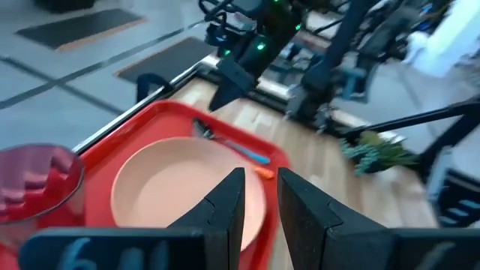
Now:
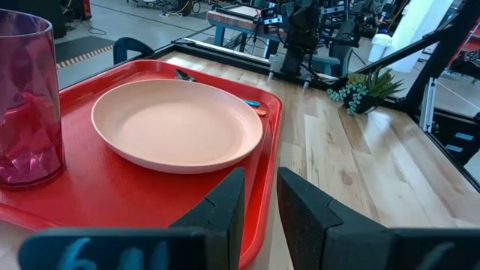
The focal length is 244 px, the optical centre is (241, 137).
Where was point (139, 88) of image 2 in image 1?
[155, 150]
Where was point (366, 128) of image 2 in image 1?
[368, 196]
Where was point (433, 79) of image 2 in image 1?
[449, 147]
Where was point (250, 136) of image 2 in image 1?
[251, 215]
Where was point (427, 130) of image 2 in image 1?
[431, 198]
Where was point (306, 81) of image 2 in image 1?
[320, 128]
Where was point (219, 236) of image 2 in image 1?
on the gripper
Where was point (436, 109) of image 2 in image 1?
[451, 173]
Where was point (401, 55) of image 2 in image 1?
[421, 120]
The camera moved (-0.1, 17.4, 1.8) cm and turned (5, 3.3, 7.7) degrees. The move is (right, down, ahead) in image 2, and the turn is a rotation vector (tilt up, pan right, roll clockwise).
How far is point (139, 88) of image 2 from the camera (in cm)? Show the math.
Match in image 1: (155, 150)
Lens distortion: small
Corrected for the turn = (155, 150) rotated by (-5, -3.3, -7.7) degrees = (142, 185)
Parallax in y = 185 − 88 = 97 px
Pixels from centre = 185 − 137 = 48 px
Depth = (focal length × move down − pixels from centre × move ahead) ÷ parallax = (244 × 17.4 − 48 × 1.8) ÷ 97 = (4245.6 − 86.4) ÷ 97 = 4159.2 ÷ 97 = 42.9 cm
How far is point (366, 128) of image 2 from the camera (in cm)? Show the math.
Match in image 1: (368, 196)
Lens distortion: small
Corrected for the turn = (368, 196) rotated by (-5, -3.3, -7.7) degrees = (361, 200)
Parallax in y = 200 − 128 = 72 px
Pixels from centre = 200 − 137 = 63 px
Depth = (focal length × move down − pixels from centre × move ahead) ÷ parallax = (244 × 17.4 − 63 × 1.8) ÷ 72 = (4245.6 − 113.4) ÷ 72 = 4132.2 ÷ 72 = 57.4 cm
